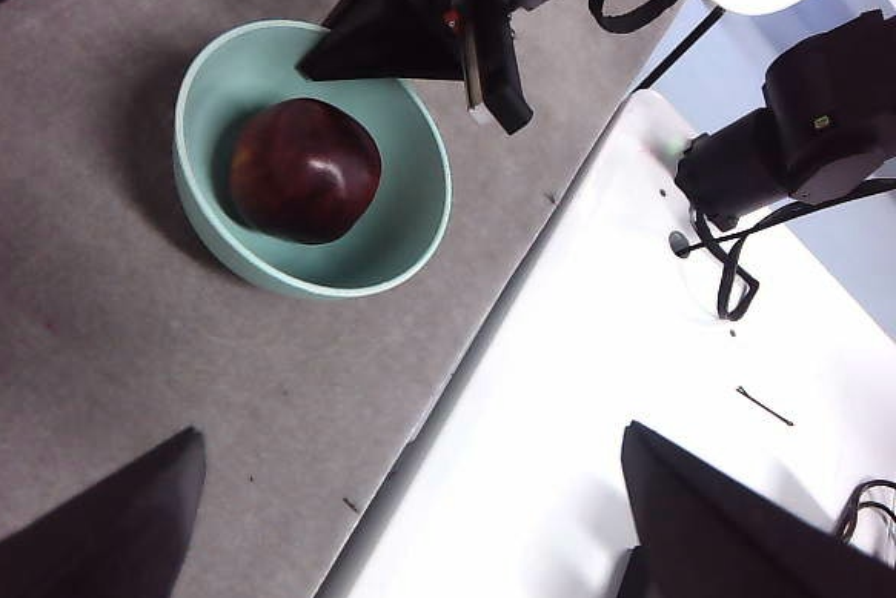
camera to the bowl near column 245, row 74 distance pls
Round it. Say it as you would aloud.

Twelve inches.

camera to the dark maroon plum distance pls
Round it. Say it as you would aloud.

Eleven inches.

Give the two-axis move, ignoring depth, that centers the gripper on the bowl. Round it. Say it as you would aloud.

Left three inches, then up two inches.

